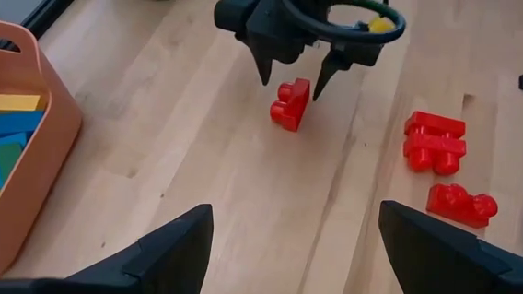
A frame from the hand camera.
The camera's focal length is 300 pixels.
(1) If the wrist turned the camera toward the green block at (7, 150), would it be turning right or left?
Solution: left
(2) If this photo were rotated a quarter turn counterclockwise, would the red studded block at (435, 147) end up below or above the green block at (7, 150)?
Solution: above
